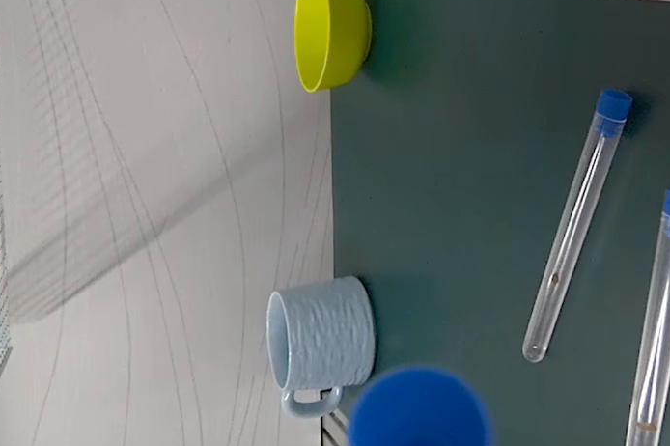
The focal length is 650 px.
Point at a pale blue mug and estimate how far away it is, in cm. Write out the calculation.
Pixel: (321, 320)
Opposite edges: (268, 358), (374, 338)
Apparent size = √((374 − 268)² + (358 − 338)²) = 108 px
Physical size ≈ 10.7 cm
Distance from the camera = focal length × physical size / apparent size = 650 × 10.7 / 108 = 64.4 cm
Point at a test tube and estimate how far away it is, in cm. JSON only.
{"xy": [610, 110], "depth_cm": 31.6}
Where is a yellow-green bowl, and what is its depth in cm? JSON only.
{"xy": [333, 10], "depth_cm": 57.8}
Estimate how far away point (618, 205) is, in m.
0.329
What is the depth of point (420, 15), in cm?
51.8
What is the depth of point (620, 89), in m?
0.325
